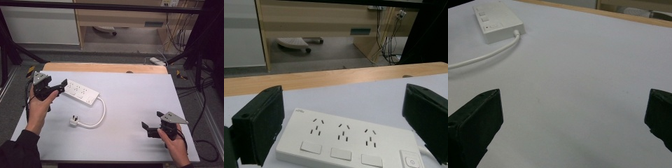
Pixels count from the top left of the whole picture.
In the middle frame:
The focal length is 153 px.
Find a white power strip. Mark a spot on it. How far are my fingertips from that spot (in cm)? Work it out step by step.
Where the fingertips would meet: pixel (340, 94), depth ≈ 11.4 cm
White power strip: pixel (347, 142), depth ≈ 23.3 cm
Forward = object depth − fingertip depth = 23.3 − 11.4 = 11.9 cm
Right of the fingertips ≈ 2.1 cm
Down from the fingertips ≈ 8.2 cm
Total distance = √(forward² + right² + down²) = √(11.9² + 2.1² + 8.2²) = 14.6 cm
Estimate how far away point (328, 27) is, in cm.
138.6
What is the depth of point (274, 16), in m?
1.20
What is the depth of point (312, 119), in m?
0.26
